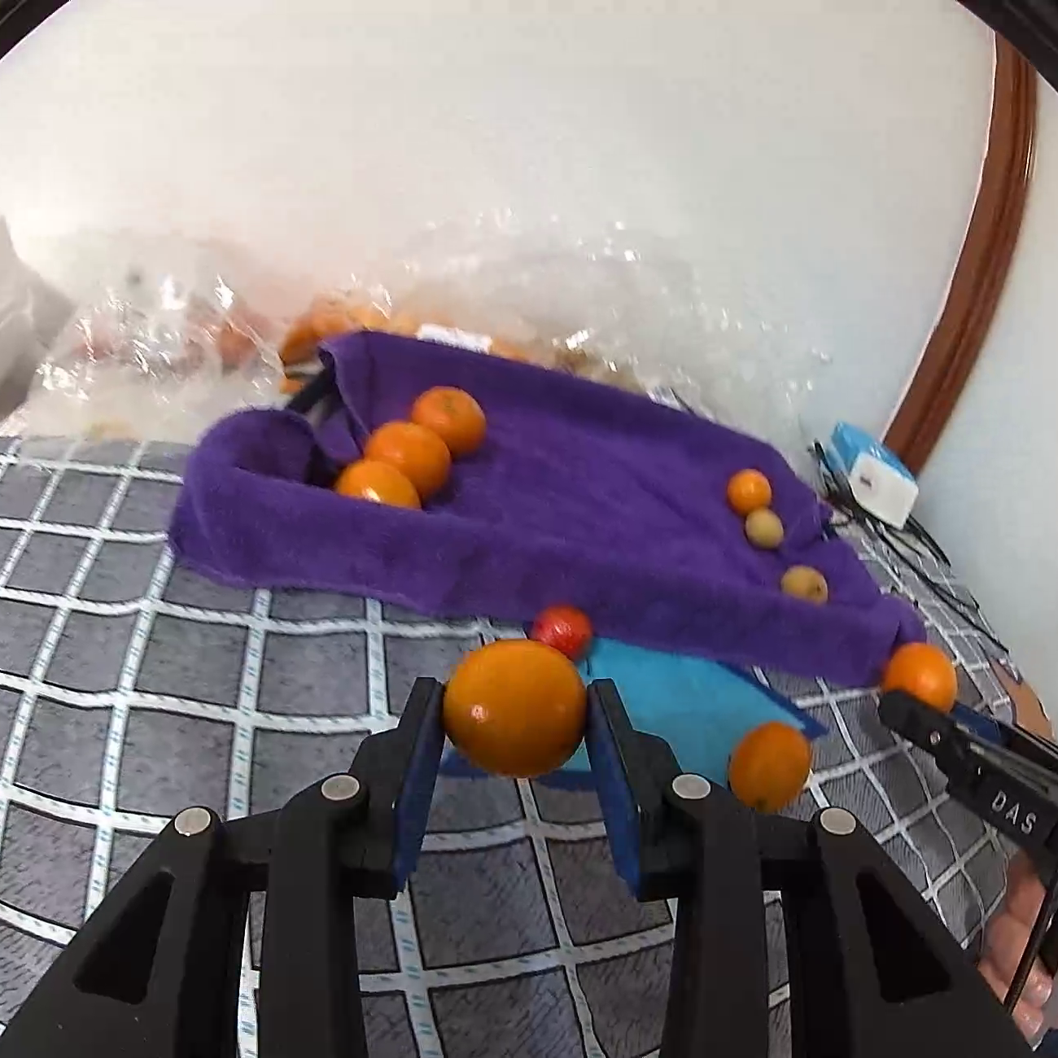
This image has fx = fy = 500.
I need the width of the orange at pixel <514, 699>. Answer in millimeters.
Somewhere near 31 mm.
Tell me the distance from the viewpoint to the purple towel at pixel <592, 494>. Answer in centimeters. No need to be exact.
Roughly 27 cm from the viewpoint.
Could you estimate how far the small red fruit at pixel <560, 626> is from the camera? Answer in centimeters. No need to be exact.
17 cm, roughly.
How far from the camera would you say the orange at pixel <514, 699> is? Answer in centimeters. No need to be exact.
10 cm.
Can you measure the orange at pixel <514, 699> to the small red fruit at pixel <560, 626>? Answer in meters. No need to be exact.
Around 0.07 m.
